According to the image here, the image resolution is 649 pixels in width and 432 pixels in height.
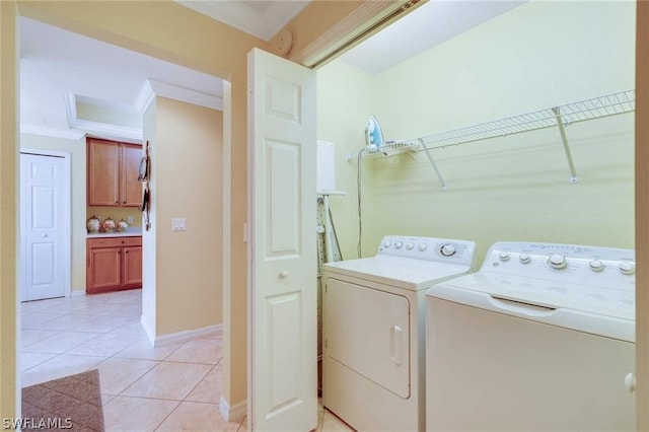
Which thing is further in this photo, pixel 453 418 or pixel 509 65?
pixel 509 65

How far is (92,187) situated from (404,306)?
5.06 metres

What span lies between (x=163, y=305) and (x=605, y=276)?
122 inches

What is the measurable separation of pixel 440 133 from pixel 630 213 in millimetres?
1070

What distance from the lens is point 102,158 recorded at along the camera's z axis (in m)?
4.46

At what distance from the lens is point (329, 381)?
69.2 inches

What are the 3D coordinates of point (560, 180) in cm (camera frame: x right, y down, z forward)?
(128, -20, 157)

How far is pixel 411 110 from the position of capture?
227 cm

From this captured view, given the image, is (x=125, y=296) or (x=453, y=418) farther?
(x=125, y=296)

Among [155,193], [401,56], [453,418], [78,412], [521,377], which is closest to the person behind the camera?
[521,377]

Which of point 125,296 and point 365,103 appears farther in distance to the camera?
point 125,296

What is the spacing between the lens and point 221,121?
9.85 feet

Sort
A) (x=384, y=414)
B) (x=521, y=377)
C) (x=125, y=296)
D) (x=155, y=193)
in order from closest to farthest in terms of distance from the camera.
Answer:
1. (x=521, y=377)
2. (x=384, y=414)
3. (x=155, y=193)
4. (x=125, y=296)

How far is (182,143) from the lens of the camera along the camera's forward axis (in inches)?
109

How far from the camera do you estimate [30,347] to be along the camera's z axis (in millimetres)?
2611

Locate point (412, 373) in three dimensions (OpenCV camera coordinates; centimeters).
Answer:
(40, 71, 131)

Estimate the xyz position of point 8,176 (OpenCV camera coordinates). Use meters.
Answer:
(-1.14, -0.14, 1.04)

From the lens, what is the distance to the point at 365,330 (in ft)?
4.96

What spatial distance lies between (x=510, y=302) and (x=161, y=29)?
6.36ft

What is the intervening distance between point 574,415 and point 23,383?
313 centimetres

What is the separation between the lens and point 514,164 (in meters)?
1.74

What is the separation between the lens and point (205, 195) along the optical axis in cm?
295

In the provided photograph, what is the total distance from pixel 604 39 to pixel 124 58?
3016 millimetres
